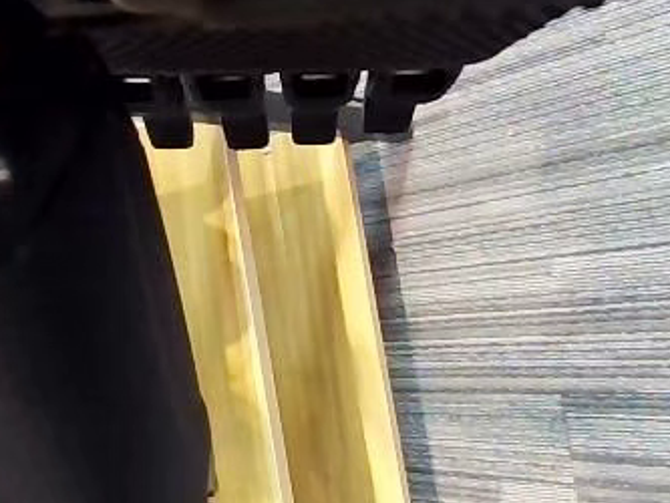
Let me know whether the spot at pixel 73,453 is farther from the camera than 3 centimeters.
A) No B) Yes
B) Yes
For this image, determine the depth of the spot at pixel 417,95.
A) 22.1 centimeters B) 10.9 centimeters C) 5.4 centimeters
B) 10.9 centimeters
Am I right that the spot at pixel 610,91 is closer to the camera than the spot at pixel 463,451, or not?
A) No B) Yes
B) Yes
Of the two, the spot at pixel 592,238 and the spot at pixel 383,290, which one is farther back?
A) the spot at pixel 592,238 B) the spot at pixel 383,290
B) the spot at pixel 383,290
